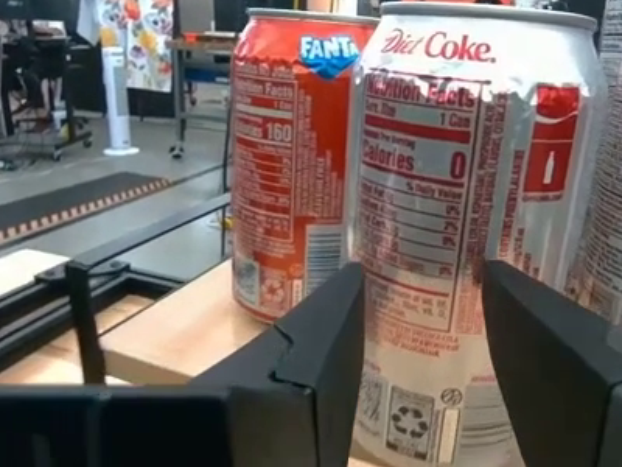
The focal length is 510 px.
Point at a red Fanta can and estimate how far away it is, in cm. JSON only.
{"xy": [294, 161], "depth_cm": 18.0}
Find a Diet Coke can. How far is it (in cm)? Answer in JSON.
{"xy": [471, 223], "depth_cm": 11.5}
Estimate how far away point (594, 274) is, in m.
0.153
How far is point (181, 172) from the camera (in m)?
3.762
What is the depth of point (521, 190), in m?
0.115
